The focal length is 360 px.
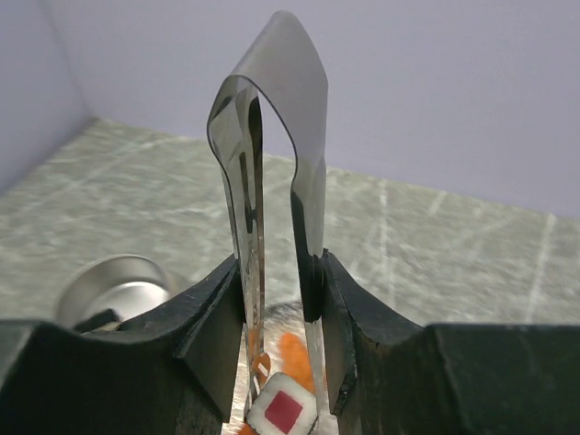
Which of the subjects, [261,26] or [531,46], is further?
[261,26]

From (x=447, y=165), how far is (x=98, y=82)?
602 millimetres

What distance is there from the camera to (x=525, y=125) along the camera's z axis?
44.4 cm

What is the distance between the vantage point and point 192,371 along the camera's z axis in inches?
2.88

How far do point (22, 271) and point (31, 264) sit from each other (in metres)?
0.01

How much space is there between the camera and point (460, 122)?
470 mm

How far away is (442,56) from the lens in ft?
1.39

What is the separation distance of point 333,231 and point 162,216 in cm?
23.9

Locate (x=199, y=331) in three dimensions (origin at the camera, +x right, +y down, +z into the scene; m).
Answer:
(-0.020, 0.025, 0.080)

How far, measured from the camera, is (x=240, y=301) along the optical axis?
12.9 cm

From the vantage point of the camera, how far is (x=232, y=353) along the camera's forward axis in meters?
0.12

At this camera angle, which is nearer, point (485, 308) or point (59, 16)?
point (485, 308)

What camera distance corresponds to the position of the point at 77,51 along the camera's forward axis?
2.000 ft

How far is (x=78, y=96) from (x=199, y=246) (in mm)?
425

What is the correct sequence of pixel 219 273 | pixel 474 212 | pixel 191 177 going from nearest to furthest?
pixel 219 273 < pixel 474 212 < pixel 191 177

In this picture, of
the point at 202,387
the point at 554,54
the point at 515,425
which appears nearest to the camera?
the point at 515,425

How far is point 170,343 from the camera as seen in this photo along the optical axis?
63 millimetres

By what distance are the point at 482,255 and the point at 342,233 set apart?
0.591ft

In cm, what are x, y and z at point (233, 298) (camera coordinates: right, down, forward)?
(-1.8, 2.6, 11.8)

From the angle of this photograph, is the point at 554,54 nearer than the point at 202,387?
No

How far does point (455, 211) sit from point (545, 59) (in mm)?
210

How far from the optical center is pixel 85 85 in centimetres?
65.6

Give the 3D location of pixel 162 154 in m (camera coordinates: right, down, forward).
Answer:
(-0.214, -0.106, 0.606)
